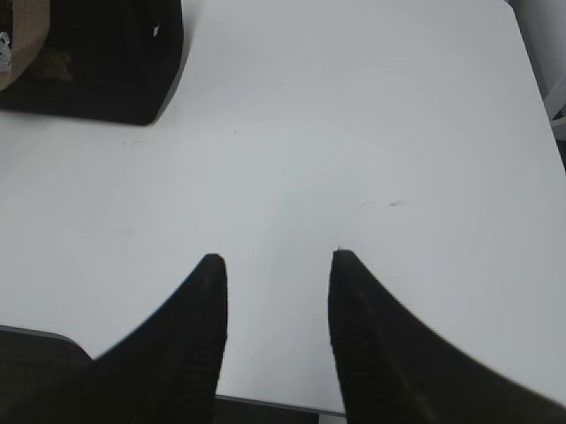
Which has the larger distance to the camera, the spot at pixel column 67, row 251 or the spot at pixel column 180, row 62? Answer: spot at pixel column 180, row 62
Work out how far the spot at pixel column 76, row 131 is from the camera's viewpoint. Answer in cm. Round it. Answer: 42
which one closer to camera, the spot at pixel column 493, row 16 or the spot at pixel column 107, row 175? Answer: spot at pixel column 107, row 175
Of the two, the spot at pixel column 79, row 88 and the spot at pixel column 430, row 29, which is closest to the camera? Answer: spot at pixel column 79, row 88
